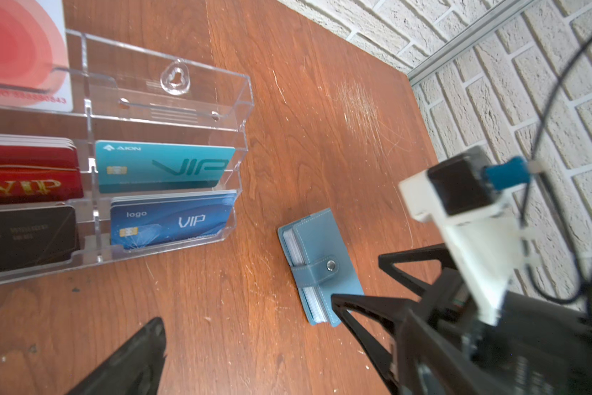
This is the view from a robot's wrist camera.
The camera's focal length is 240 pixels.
to reach the card holder at (310, 239) do the jaws go right? Yes or no? -> yes
Estimate how much forward motion is left before the fingertips draw even with the card holder at (310, 239). Answer in a sentence. -> Along the gripper's pointing direction, the card holder at (310, 239) lies ahead of the fingertips by 14.8 cm.
to get to the black card at (0, 241), which way does the gripper go and how far on each axis
Answer in a sentence. -> Relative to the gripper's fingertips, the black card at (0, 241) is positioned 15.6 cm to the left, 0.5 cm up and 4.8 cm forward.
how much left or right till im lined up with the blue VIP card at (137, 167)
Answer in a sentence. -> Compared with the fingertips, the blue VIP card at (137, 167) sits off to the side by 9.6 cm to the left.
remaining fingertip advance to the blue VIP card at (137, 167)? Answer in a sentence. -> The forward offset of the blue VIP card at (137, 167) from the gripper's fingertips along the approach axis is 9.1 cm.
In the end effector frame, what up/down move lines me up with the blue VIP card at (137, 167)? Answer in a sentence. -> The up/down offset of the blue VIP card at (137, 167) from the tool axis, in the tool frame, is 2.8 cm up.
